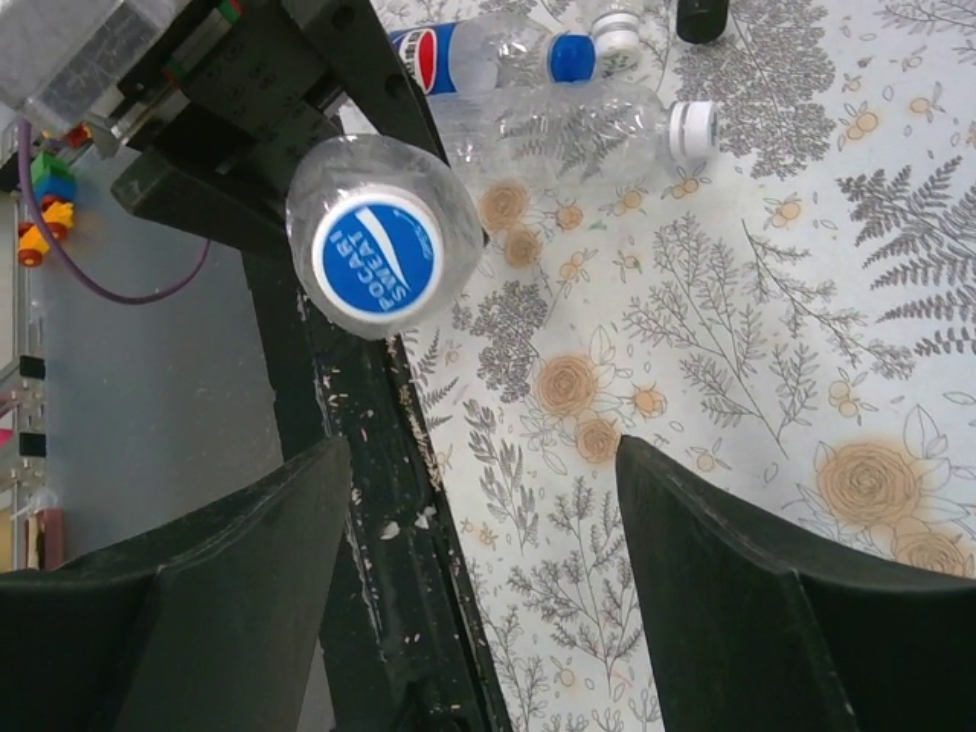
<question>Between the white screw cap at pixel (x=694, y=130) and the blue-label bottle at pixel (x=473, y=54), which has the smaller pixel column number, counting from the image's left edge: the blue-label bottle at pixel (x=473, y=54) or the white screw cap at pixel (x=694, y=130)?</question>
<answer>the blue-label bottle</answer>
<question>Is it wrong to say that the white screw cap at pixel (x=694, y=130) sits left of the blue-label bottle at pixel (x=473, y=54) from the camera's point of view?</question>
<answer>yes</answer>
